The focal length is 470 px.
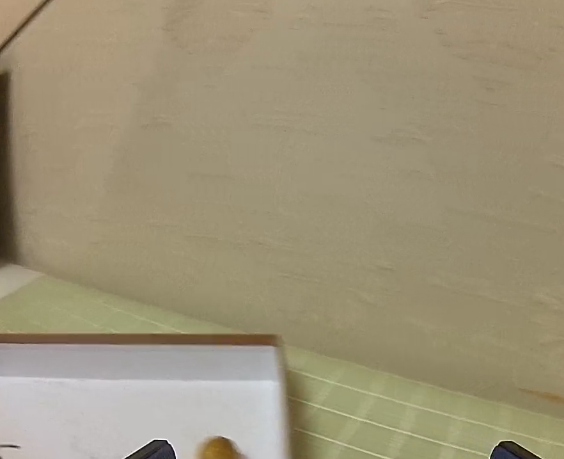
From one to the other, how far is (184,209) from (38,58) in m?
0.350

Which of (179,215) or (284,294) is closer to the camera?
(284,294)

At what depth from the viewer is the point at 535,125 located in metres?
0.335

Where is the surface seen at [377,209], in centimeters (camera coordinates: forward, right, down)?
(41.6, 8.3, -1.9)

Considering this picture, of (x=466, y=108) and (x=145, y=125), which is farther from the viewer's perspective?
(x=145, y=125)

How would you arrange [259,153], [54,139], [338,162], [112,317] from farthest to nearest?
[54,139], [112,317], [259,153], [338,162]

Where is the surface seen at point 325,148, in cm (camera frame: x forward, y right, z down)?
(42.8, 3.8, -7.4)

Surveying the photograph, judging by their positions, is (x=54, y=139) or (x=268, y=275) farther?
(x=54, y=139)

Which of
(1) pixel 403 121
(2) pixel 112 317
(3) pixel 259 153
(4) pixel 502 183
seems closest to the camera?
(4) pixel 502 183

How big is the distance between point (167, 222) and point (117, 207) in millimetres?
84

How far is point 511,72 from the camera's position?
1.100ft

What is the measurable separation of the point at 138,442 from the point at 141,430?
1.5cm

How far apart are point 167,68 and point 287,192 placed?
0.648ft

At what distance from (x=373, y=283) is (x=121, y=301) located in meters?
0.304

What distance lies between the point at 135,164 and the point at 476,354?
0.423 meters

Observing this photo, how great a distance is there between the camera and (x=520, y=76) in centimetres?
33.3

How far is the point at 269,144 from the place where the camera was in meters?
0.454

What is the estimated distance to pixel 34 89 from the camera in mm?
615

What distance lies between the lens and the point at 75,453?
29.8 cm

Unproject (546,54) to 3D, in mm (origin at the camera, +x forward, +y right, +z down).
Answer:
(318, 199, -148)

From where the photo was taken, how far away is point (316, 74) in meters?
0.417

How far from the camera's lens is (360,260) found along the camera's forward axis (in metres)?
0.433

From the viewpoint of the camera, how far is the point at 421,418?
34.7cm
